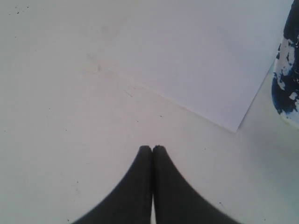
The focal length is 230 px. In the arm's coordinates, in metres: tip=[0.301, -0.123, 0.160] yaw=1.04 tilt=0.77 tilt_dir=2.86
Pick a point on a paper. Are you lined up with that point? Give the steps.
Paper: at (196, 56)
Where the gripper would land if it went straight down: (180, 179)
Gap right in the picture ≈ 0.029 m
Gap up in the picture ≈ 0.155 m
Picture right, in the arm's axes = (cos(yaw), sin(yaw)) = (cos(1.04), sin(1.04)) = (0.506, 0.862)
Picture up, in the arm's axes = (-sin(yaw), cos(yaw)) = (-0.862, 0.506)
Move = gap right × picture right + gap up × picture up = 0.029 × (0.506, 0.862) + 0.155 × (-0.862, 0.506) = (-0.119, 0.103) m
Goal = tip + move = (0.301, -0.123) + (-0.119, 0.103) = (0.182, -0.020) m
Length of the move = √((-0.119)² + 0.103²) = 0.157 m
Lined up (within 0.02 m)? 0.157 ≥ 0.02, so no
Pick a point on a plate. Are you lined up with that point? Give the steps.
Plate: at (285, 84)
Where the gripper would land if it went straight down: (180, 179)
Gap right in the picture ≈ 0.118 m
Gap up in the picture ≈ 0.097 m
Picture right, in the arm's axes = (cos(yaw), sin(yaw)) = (cos(1.04), sin(1.04)) = (0.506, 0.862)
Picture up, in the arm's axes = (-sin(yaw), cos(yaw)) = (-0.862, 0.506)
Move = gap right × picture right + gap up × picture up = 0.118 × (0.506, 0.862) + 0.097 × (-0.862, 0.506) = (-0.024, 0.151) m
Goal = tip + move = (0.301, -0.123) + (-0.024, 0.151) = (0.277, 0.028) m
Length of the move = √((-0.024)² + 0.151²) = 0.153 m
Lined up (within 0.02 m)? 0.153 ≥ 0.02, so no
